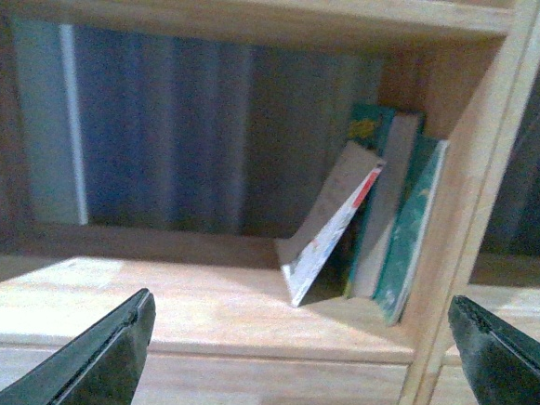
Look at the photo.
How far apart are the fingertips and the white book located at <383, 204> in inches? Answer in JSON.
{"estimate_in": 15.0}
